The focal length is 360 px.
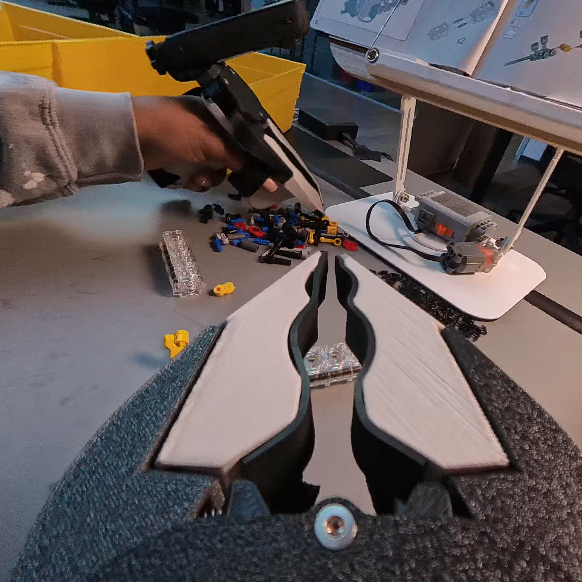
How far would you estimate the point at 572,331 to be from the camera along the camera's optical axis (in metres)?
0.30

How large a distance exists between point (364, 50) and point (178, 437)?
1.217ft

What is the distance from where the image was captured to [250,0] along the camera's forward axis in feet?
16.25

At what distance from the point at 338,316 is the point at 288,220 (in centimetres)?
14.4

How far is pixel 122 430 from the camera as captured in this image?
0.243ft

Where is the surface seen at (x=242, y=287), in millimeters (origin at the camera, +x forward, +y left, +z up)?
(303, 36, 3)

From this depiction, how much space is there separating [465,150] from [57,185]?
265.6 centimetres

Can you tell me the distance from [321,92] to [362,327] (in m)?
4.98

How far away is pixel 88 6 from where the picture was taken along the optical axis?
3779mm

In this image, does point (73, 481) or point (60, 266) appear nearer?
point (73, 481)

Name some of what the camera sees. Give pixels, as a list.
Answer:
- long clear brick (182, 269)

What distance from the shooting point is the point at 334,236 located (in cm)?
37.5

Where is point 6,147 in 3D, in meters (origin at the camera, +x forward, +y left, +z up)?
(0.278, 0.191, 0.098)

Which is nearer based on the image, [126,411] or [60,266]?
[126,411]

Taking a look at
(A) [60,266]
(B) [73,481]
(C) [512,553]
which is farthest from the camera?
(A) [60,266]

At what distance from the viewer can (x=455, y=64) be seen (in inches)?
10.56

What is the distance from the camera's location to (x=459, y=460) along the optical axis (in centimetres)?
6.1

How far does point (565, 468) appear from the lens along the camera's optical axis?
0.187ft
